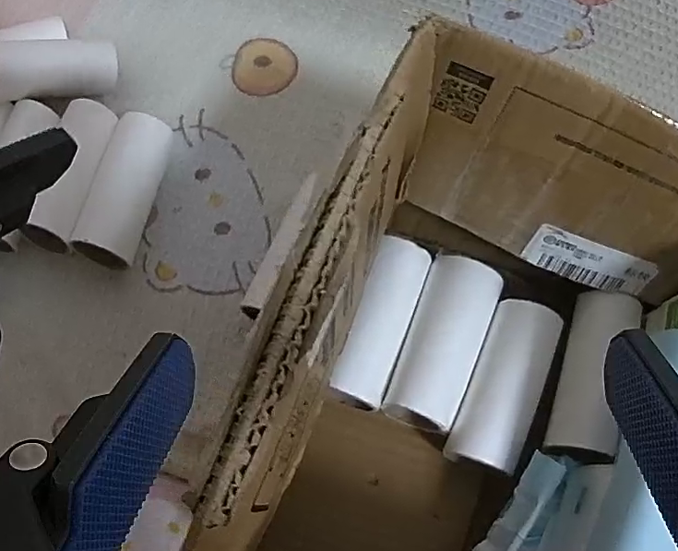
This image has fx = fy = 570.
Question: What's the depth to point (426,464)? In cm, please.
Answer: The camera is separated from point (426,464) by 32.4 centimeters.

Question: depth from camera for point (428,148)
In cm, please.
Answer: Point (428,148) has a depth from the camera of 25.9 centimeters.

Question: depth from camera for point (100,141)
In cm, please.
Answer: The camera is separated from point (100,141) by 41.5 centimeters.

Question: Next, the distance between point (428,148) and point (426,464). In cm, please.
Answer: The Euclidean distance from point (428,148) to point (426,464) measures 18.6 centimeters.

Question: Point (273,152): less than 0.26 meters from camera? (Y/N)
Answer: N

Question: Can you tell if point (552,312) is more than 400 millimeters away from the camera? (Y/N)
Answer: N

